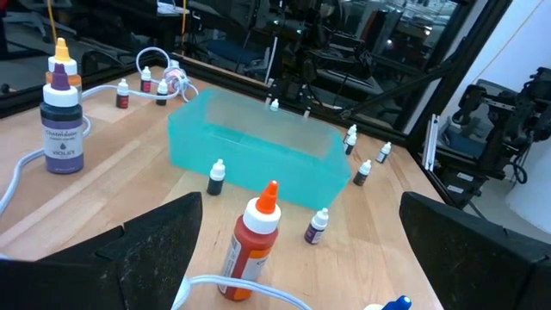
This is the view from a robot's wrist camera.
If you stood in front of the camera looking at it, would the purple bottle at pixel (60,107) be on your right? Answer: Yes
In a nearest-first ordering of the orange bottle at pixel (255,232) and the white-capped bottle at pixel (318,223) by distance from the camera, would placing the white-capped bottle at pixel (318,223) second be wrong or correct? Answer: Correct
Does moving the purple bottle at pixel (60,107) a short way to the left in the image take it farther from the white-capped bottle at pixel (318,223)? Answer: Yes
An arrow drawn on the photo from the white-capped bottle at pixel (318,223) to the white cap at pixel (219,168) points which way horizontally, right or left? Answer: Left
